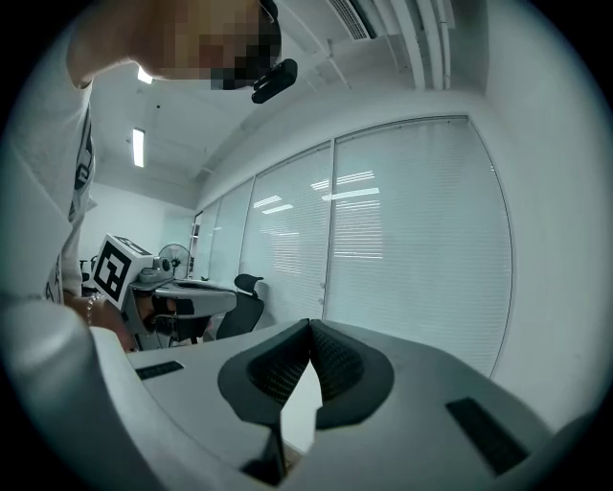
Estimate how far from the lens the point at 231,243 is. Report lengths in millimeters.
=> Approximately 1912 mm
i need the depth for the point at 301,260
Report lengths in millimeters.
=> Approximately 1167 mm
Of the point at 183,172 and the point at 311,311, which has the smaller depth?
=> The point at 311,311
How far apart are the point at 183,172 and the point at 236,320 in real space, point to point? Report lengths in millimeters.
=> Approximately 4341 mm
